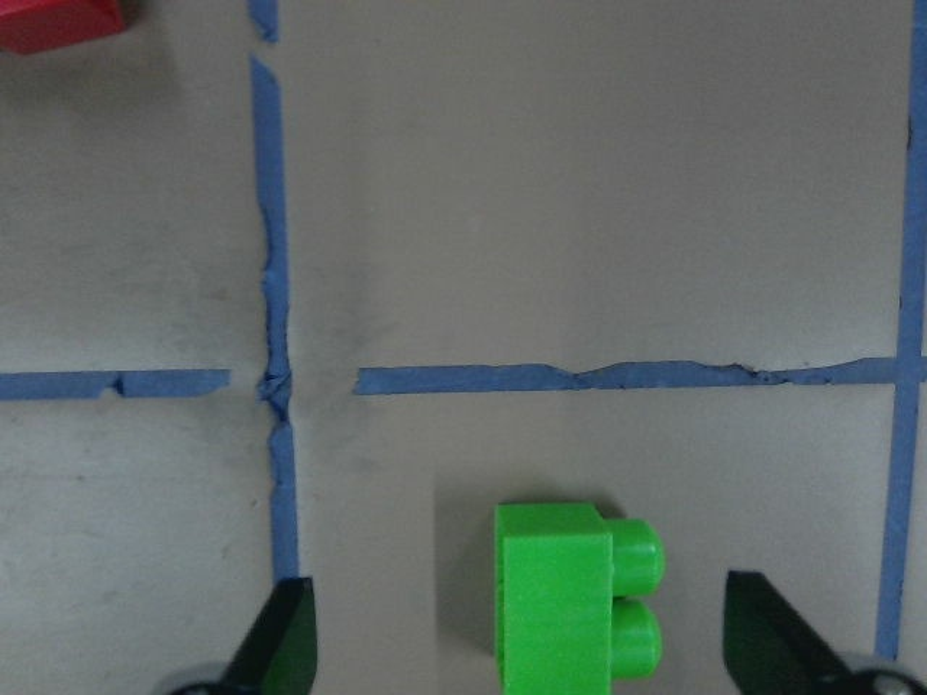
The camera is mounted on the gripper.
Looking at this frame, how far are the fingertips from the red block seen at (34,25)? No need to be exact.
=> roughly 9 inches
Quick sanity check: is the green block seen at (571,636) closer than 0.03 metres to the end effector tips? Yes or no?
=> no
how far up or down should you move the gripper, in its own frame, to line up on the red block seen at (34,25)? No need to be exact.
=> 6 inches up
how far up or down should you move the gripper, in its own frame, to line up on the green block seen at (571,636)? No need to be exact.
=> 2 inches down
